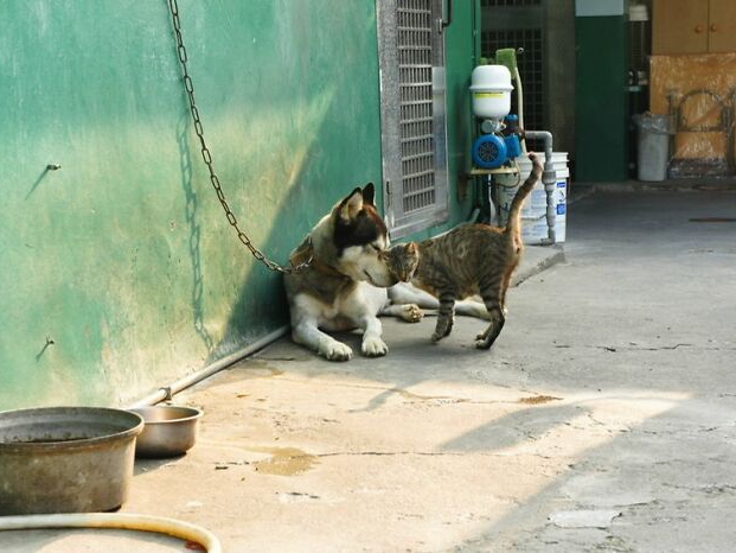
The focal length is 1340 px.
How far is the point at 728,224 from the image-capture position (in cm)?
1288

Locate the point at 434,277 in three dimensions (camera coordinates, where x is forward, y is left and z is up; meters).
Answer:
(7.38, -0.37, 0.00)

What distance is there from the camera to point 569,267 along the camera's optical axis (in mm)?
10356

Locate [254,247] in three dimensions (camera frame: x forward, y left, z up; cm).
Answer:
(737, 63, 16)

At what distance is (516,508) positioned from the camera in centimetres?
461

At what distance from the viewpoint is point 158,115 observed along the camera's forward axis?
249 inches

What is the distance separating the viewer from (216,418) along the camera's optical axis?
5.98m

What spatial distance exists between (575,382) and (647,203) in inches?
356

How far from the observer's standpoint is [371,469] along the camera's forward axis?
16.8ft

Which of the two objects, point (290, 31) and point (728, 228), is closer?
point (290, 31)

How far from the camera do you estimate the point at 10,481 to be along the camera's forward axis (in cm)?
442

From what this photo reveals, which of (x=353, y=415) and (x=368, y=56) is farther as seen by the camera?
(x=368, y=56)

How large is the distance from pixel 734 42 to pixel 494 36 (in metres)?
3.67

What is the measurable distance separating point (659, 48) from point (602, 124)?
1634 mm

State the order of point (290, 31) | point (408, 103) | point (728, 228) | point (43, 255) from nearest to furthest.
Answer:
point (43, 255)
point (290, 31)
point (408, 103)
point (728, 228)

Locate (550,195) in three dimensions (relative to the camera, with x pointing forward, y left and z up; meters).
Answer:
(11.12, -1.52, 0.67)

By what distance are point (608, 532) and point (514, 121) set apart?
7520mm

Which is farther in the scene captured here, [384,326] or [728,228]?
[728,228]

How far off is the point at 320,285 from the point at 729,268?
388 centimetres

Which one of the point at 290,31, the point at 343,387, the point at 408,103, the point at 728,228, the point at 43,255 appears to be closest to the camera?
the point at 43,255

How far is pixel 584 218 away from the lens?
13765 mm

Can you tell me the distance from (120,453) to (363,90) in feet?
16.1

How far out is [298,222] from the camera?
7.99 meters
